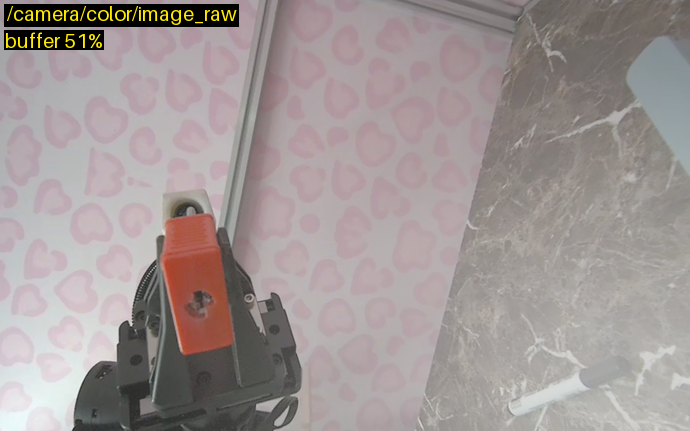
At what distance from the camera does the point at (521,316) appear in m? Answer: Maybe 0.472 m.
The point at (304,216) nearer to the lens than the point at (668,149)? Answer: No.
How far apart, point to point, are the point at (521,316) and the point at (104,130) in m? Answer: Roughly 0.687 m.
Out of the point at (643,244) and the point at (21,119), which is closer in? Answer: Pretty sure it's the point at (643,244).
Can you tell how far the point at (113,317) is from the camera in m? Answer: Maybe 0.649 m.
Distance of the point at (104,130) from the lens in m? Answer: Depth: 0.650 m.
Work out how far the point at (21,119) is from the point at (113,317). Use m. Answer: It's about 0.347 m.
